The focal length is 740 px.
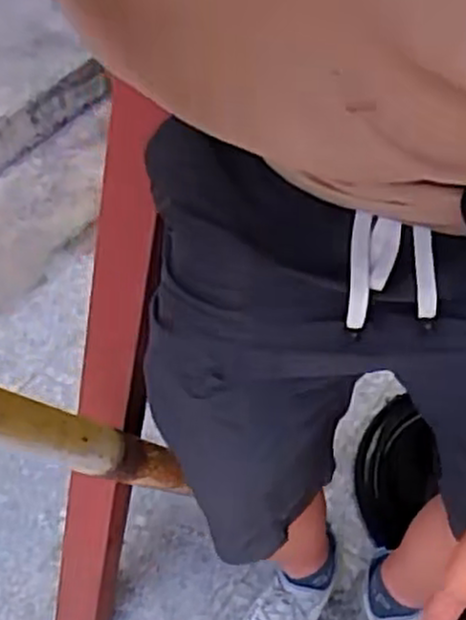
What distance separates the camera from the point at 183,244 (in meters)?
0.661

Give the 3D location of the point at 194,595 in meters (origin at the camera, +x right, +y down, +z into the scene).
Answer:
(-0.063, 0.457, 1.134)

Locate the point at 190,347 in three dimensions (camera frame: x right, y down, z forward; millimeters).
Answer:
(-35, 35, 649)

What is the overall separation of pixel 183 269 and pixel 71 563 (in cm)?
56.1

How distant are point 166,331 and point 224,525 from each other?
0.202 metres

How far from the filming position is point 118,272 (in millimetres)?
851

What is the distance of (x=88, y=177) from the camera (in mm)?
1955

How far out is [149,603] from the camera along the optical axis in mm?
1131

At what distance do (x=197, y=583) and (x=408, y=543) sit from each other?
0.426m

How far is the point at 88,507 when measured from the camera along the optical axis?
3.218ft

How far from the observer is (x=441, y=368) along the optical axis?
620 millimetres

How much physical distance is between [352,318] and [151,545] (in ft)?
2.446

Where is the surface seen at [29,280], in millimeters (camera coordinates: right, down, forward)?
(-427, -48, 1682)

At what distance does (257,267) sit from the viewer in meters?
0.588

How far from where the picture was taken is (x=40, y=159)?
1940mm

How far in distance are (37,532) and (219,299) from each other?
0.799 meters

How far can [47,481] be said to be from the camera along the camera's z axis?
4.254 feet
